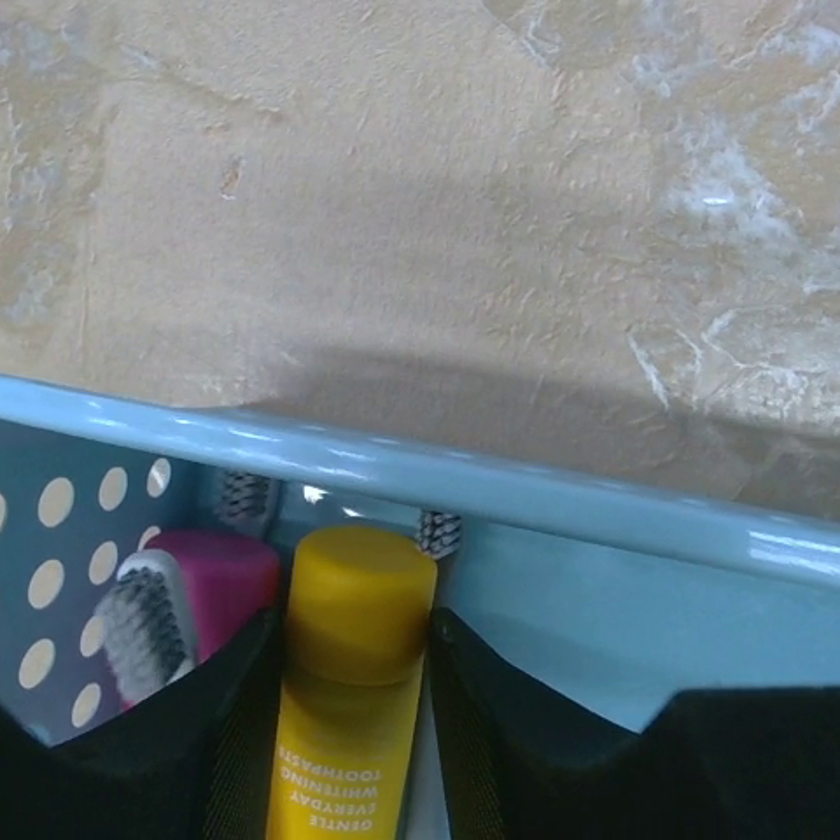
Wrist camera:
does the toothbrush near (151,646) fall within 9cm of gripper tips
[A] No
[B] Yes
=> [B] Yes
